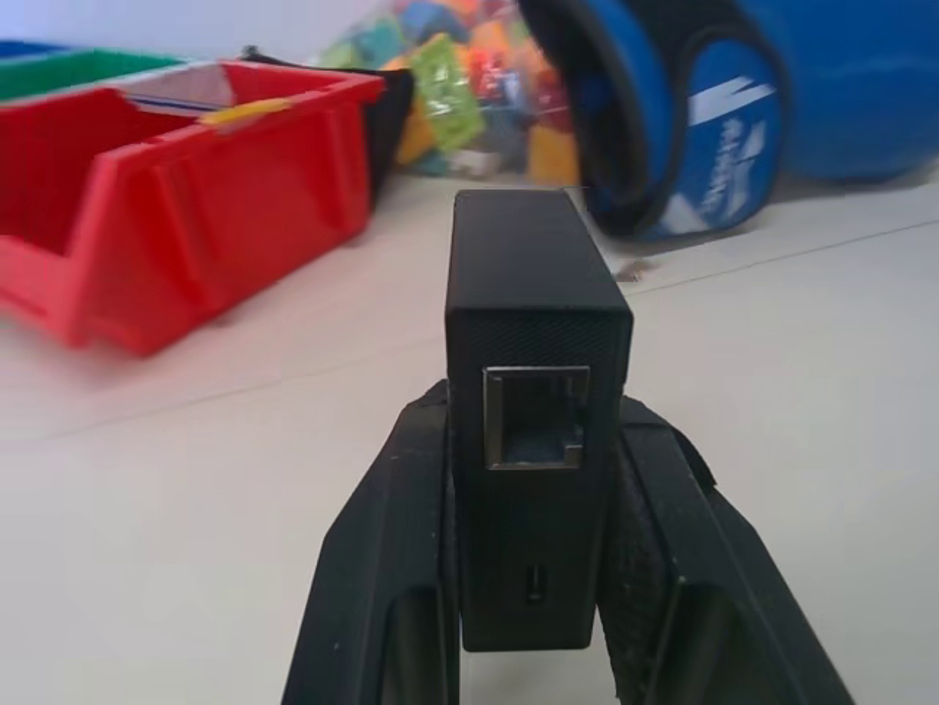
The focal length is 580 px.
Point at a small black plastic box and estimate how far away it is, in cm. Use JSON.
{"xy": [531, 426], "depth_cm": 6.8}
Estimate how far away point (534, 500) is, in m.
0.070
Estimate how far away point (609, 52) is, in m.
0.255
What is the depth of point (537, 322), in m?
0.063
